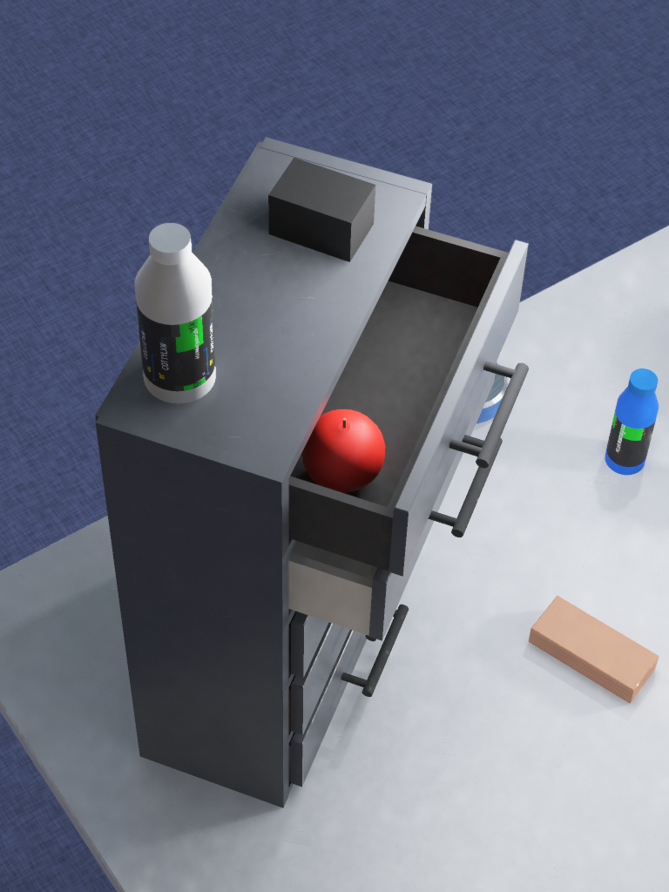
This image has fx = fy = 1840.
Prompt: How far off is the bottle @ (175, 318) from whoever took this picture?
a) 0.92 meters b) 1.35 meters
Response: b

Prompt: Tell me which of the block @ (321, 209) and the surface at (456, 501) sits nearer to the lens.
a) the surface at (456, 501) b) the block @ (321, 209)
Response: b

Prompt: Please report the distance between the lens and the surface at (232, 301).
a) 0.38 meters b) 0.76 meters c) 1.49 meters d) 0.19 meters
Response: c

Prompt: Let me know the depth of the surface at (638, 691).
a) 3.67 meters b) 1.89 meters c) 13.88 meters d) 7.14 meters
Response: b

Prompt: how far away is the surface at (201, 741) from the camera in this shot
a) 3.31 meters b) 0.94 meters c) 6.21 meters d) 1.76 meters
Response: d

